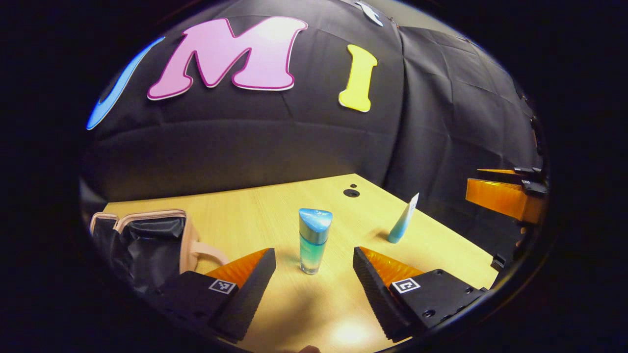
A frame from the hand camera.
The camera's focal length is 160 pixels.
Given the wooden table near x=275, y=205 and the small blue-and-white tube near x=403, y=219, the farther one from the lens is the wooden table.
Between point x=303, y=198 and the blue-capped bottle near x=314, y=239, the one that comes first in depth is the blue-capped bottle near x=314, y=239.
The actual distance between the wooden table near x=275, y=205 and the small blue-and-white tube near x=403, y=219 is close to 12 inches.
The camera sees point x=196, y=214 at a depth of 12 inches.
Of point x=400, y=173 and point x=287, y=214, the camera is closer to point x=287, y=214.
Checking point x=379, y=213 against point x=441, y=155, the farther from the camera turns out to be point x=441, y=155.
